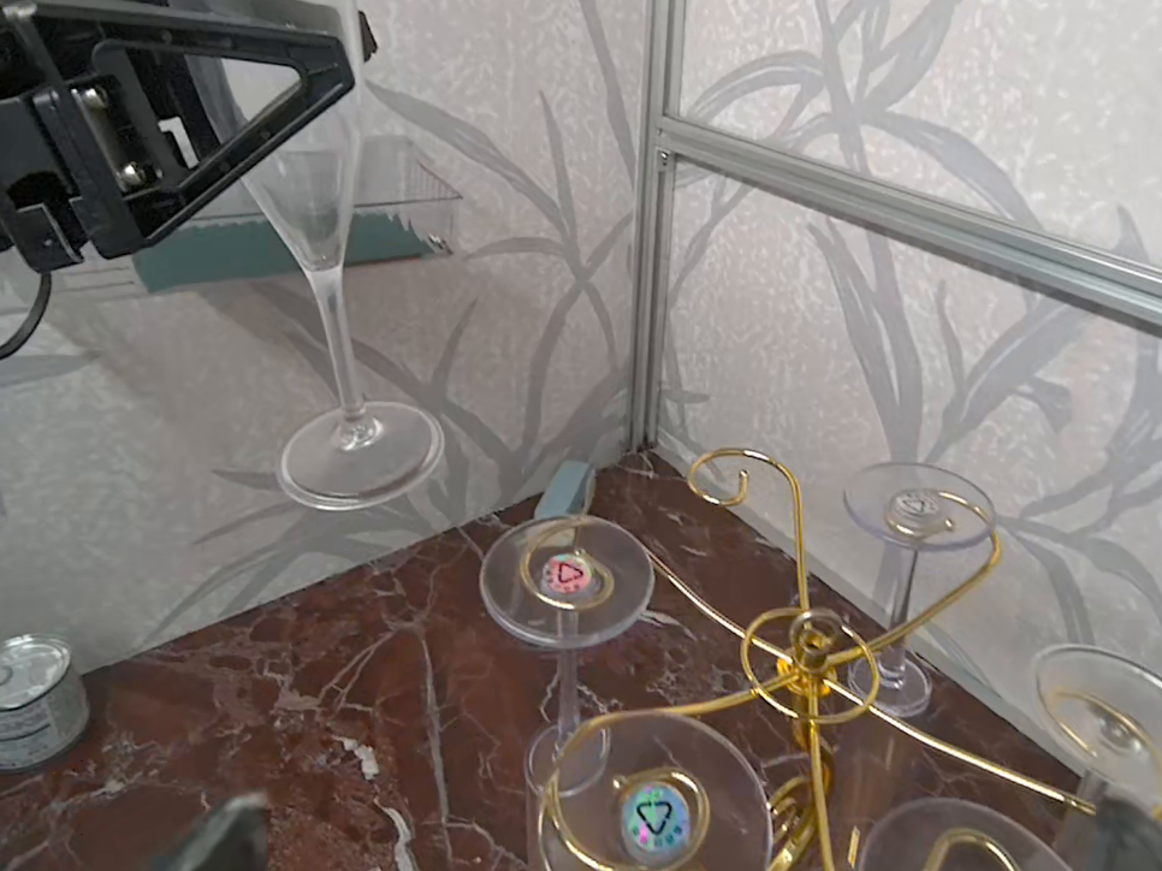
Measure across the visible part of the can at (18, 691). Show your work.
Physical span: about 9.2 cm
Endpoints: (1, 646), (46, 760)
Span in pixels = sqrt((46 - 1)^2 + (760 - 646)^2) = 123 px
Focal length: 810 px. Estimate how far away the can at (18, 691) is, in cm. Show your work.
Depth = focal length * physical span / span in pixels = 810 * 9.2 / 123 = 60.6 cm
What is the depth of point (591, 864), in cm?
23.9
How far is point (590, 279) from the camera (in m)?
0.994
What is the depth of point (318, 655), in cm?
74.2
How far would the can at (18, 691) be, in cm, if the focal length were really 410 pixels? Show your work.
Depth = focal length * physical span / span in pixels = 410 * 9.2 / 123 = 30.7 cm
